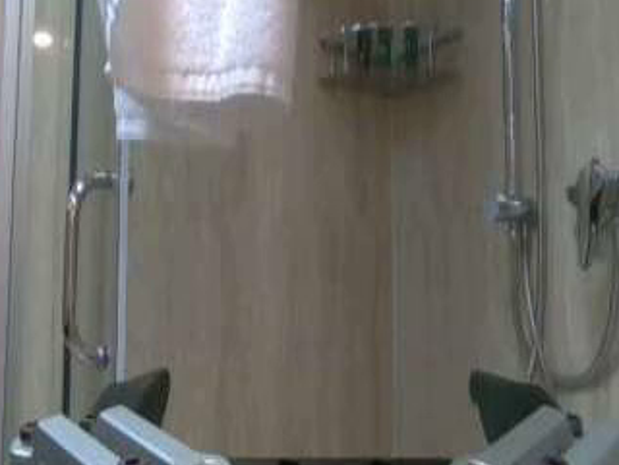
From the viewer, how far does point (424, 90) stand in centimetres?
142.3

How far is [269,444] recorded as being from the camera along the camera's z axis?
130.6 centimetres

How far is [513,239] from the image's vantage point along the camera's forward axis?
48.08 inches

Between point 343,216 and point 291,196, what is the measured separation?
0.14 metres

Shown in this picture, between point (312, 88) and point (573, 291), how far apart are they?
61.0 centimetres

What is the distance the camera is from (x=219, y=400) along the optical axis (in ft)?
4.10

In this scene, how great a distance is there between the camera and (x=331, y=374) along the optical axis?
4.581 feet

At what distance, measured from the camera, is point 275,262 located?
1332mm

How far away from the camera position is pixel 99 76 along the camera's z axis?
705 millimetres

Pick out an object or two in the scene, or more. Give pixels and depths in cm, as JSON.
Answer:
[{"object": "shower mixer", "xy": [606, 190], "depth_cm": 99.8}]

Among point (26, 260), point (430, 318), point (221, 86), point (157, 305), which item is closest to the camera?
point (221, 86)

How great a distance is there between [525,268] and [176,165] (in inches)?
26.68

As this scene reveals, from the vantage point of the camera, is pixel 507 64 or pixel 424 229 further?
pixel 424 229

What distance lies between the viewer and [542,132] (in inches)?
46.52

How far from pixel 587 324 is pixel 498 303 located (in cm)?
18.2

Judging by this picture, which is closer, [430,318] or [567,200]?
[567,200]

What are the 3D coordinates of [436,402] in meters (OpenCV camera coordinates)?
(0.267, 0.266, 1.359)

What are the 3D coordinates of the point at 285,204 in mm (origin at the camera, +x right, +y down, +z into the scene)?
(-53, -48, 1349)
